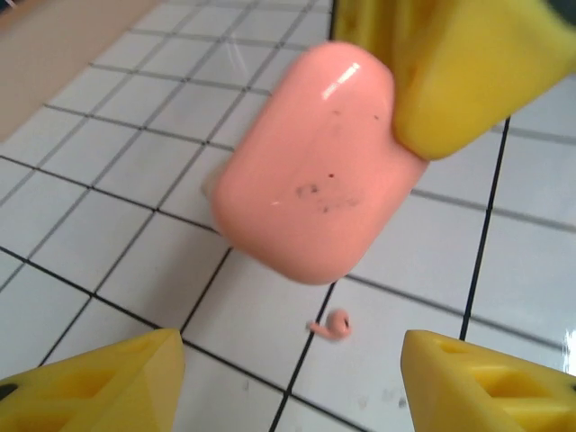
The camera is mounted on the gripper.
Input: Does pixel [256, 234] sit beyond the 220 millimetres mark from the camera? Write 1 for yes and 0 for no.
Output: 0
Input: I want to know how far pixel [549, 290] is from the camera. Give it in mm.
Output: 259 millimetres.
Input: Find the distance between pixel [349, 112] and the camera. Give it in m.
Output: 0.082 metres.
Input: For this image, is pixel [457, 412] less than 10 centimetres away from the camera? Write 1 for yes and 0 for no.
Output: 1
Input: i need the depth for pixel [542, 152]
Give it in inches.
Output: 12.9 inches.
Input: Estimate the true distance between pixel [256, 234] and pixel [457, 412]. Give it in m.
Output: 0.055 metres.
